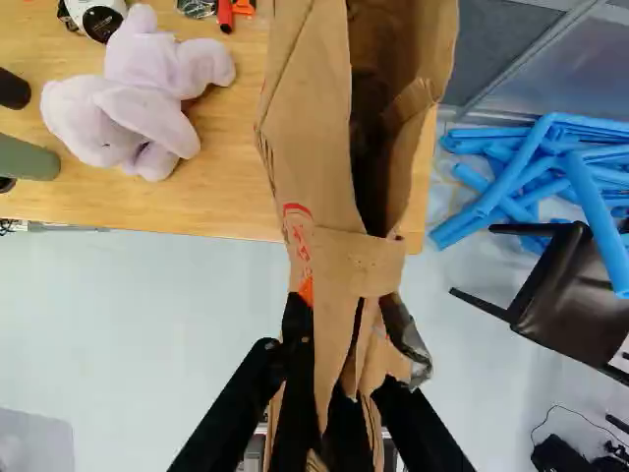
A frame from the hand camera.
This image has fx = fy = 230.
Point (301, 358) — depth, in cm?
Approximately 11.5 cm.

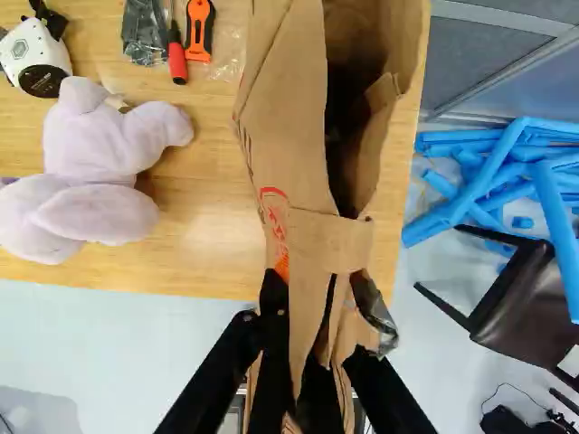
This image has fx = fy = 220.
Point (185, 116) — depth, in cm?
Approximately 37.2 cm.

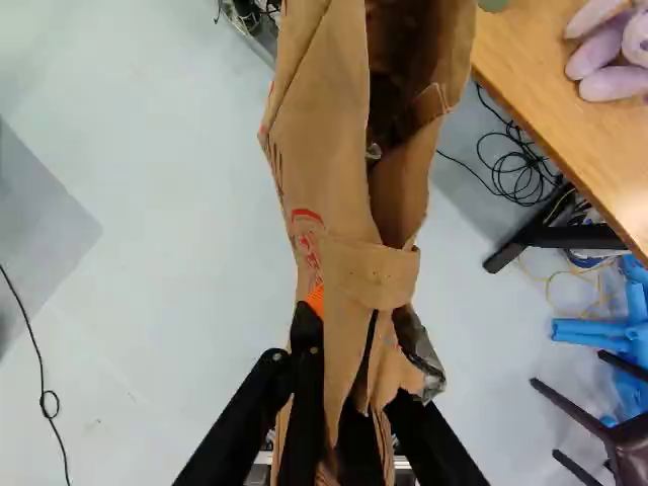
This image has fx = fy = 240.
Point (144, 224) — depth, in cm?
Approximately 116.9 cm.

